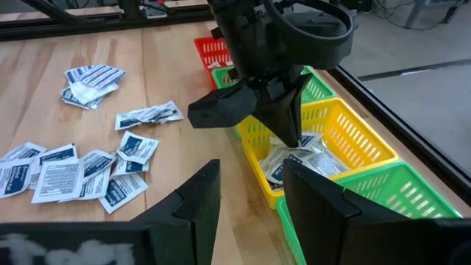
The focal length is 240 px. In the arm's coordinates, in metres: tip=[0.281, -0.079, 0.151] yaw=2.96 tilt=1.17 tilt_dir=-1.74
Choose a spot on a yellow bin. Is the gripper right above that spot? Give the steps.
Yellow bin: pixel (329, 118)
Going straight down, the gripper lands: below the image
Error right in the image ≈ 0.121 m
Error up in the image ≈ 0.193 m
Image right, in the arm's axes = (cos(yaw), sin(yaw)) = (cos(2.96), sin(2.96)) = (-0.984, 0.181)
Image up, in the arm's axes = (-sin(yaw), cos(yaw)) = (-0.181, -0.984)
Move = error right * image right + error up * image up = 0.121 * (-0.984, 0.181) + 0.193 * (-0.181, -0.984) = (-0.154, -0.168) m
Goal = tip + move = (0.281, -0.079) + (-0.154, -0.168) = (0.127, -0.247) m
Length of the move = sqrt((-0.154)^2 + (-0.168)^2) = 0.228 m
Lined up (within 0.02 m)? 0.228 >= 0.02, so no
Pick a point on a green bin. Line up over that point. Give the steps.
Green bin: pixel (391, 184)
Going straight down, the gripper lands: below the image
Error right in the image ≈ 0.160 m
Error up in the image ≈ 0.083 m
Image right, in the arm's axes = (cos(yaw), sin(yaw)) = (cos(2.96), sin(2.96)) = (-0.984, 0.181)
Image up, in the arm's axes = (-sin(yaw), cos(yaw)) = (-0.181, -0.984)
Move = error right * image right + error up * image up = 0.160 * (-0.984, 0.181) + 0.083 * (-0.181, -0.984) = (-0.172, -0.053) m
Goal = tip + move = (0.281, -0.079) + (-0.172, -0.053) = (0.109, -0.132) m
Length of the move = sqrt((-0.172)^2 + (-0.053)^2) = 0.180 m
Already lined up (within 0.02 m)? 0.180 >= 0.02, so no
